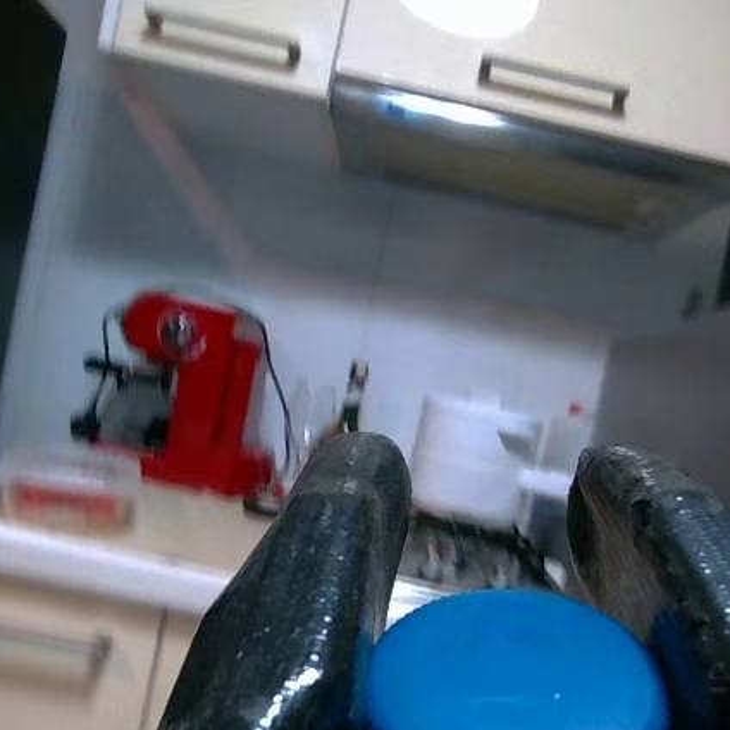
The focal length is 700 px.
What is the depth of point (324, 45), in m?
0.94
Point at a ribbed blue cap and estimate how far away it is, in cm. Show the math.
Location: (513, 706)
Endpoints: (367, 708), (665, 708)
Size in the image = 665 − 367 = 298 px
True size ≈ 2.6 cm
Distance from the camera = focal length × true size ÷ size in the image = 700 × 2.6 ÷ 298 = 6.1 cm
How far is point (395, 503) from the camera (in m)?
0.09
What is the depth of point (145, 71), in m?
0.96
